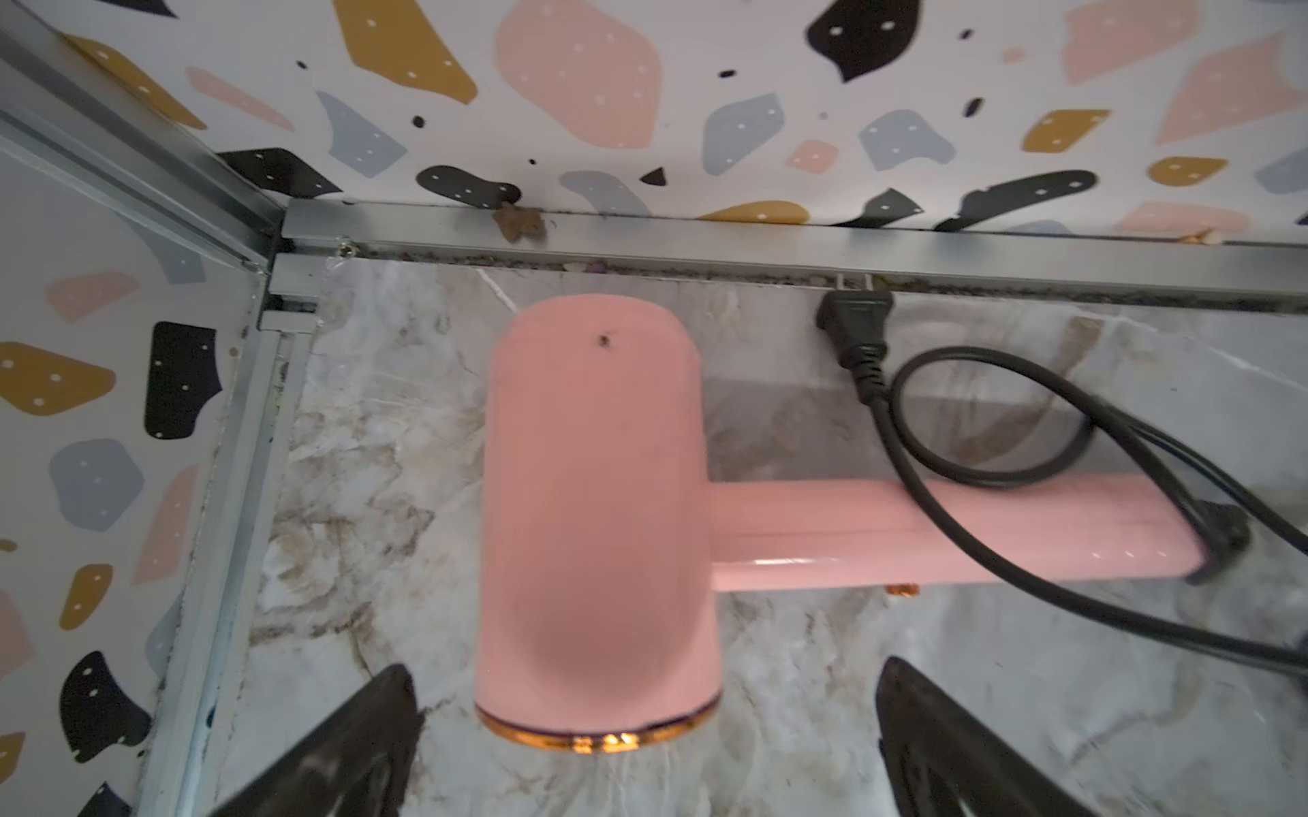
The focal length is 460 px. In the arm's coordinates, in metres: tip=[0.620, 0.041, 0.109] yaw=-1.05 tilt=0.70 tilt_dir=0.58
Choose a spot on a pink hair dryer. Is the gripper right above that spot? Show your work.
Pink hair dryer: at (615, 542)
Spot straight below the gripper: (653, 647)
Offset right in the picture ≈ -0.011 m
Offset up in the picture ≈ 0.026 m
Picture right, in the arm's axes = (cos(yaw), sin(yaw)) = (cos(-1.05), sin(-1.05)) = (0.498, -0.867)
Picture up, in the arm's axes = (-sin(yaw), cos(yaw)) = (0.867, 0.498)
Move = offset right × picture right + offset up × picture up = -0.011 × (0.498, -0.867) + 0.026 × (0.867, 0.498) = (0.017, 0.022) m
New position = tip + move = (0.620, 0.041) + (0.017, 0.022) = (0.637, 0.063) m
Distance to move = √(0.017² + 0.022²) = 0.028 m
Lined up (within 0.02 m)? 0.028 ≥ 0.02, so no
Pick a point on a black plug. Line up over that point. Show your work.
Black plug: at (855, 310)
Spot straight below the gripper: (653, 647)
Offset right in the picture ≈ 0.080 m
Offset up in the picture ≈ 0.110 m
Picture right, in the arm's axes = (cos(yaw), sin(yaw)) = (cos(-1.05), sin(-1.05)) = (0.498, -0.867)
Picture up, in the arm's axes = (-sin(yaw), cos(yaw)) = (0.867, 0.498)
Move = offset right × picture right + offset up × picture up = 0.080 × (0.498, -0.867) + 0.110 × (0.867, 0.498) = (0.135, -0.015) m
New position = tip + move = (0.620, 0.041) + (0.135, -0.015) = (0.755, 0.026) m
Distance to move = √(0.135² + (-0.015)²) = 0.136 m
Lined up before moving (within 0.02 m)? 0.136 ≥ 0.02, so no
